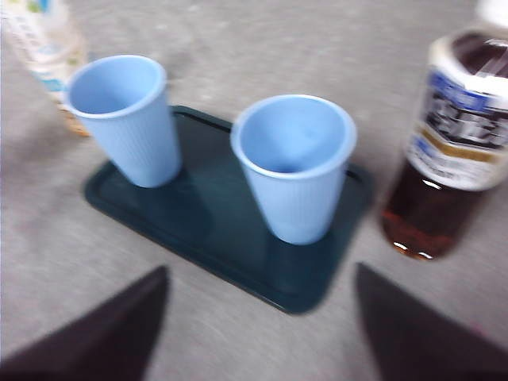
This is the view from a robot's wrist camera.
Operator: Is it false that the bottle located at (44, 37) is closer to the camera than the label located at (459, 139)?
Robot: Yes
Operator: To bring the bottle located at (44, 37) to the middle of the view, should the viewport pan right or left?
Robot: Left
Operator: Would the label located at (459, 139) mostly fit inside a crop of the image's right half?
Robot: Yes
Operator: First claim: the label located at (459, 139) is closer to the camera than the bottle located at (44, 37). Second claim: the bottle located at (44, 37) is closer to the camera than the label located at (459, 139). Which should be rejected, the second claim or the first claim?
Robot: The second claim
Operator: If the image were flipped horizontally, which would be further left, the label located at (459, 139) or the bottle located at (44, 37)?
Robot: The label
